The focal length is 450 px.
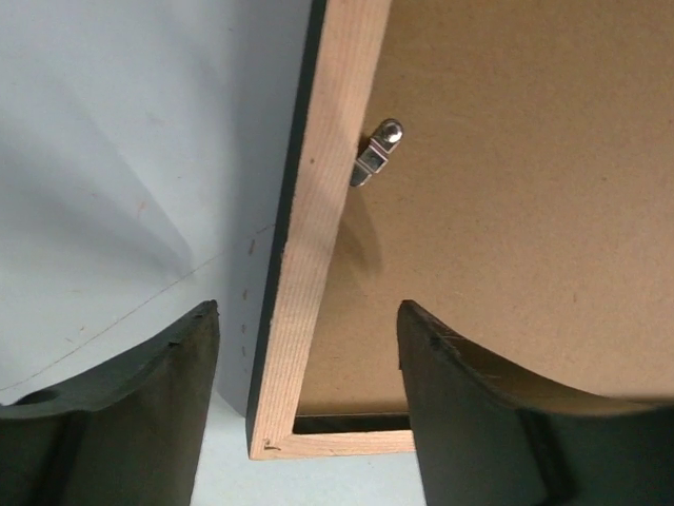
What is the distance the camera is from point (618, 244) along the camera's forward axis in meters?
0.188

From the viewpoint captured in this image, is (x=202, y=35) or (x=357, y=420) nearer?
(x=202, y=35)

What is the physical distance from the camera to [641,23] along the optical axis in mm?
145

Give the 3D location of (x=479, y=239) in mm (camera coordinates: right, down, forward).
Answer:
(52, -5, 170)

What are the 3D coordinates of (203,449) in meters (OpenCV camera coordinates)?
(-0.060, 0.089, 0.200)

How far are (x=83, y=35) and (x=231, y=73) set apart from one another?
3.8cm

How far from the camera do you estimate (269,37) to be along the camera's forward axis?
0.406 feet

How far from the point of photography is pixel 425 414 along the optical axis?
11.3 cm

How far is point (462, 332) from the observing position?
0.631ft

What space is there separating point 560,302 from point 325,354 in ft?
0.336

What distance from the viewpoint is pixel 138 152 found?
0.130m

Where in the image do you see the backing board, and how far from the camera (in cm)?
(547, 211), 17.1 cm

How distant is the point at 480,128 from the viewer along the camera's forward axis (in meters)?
0.148

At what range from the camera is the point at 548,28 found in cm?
13.8

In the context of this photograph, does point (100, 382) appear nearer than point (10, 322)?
Yes

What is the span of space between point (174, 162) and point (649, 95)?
6.22 inches

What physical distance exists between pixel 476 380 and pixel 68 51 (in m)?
0.125

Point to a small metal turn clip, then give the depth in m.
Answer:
[379, 151], 0.142 m

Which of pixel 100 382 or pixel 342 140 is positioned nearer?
pixel 100 382
